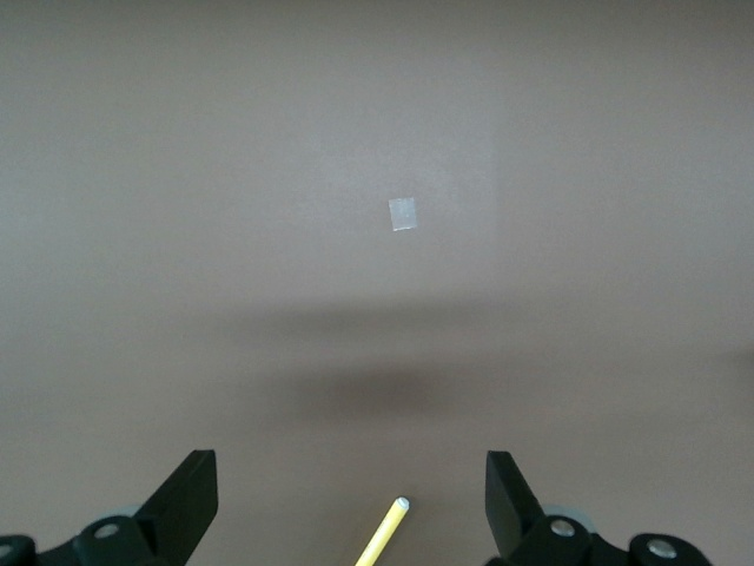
I need to line up with the yellow pen @ (398, 507). How far sideways? (Unit: inches) Digits only. Count right as positive.
1.1

In camera terms, does the TCP go up or down to point at the yellow pen @ (398, 507)?
down

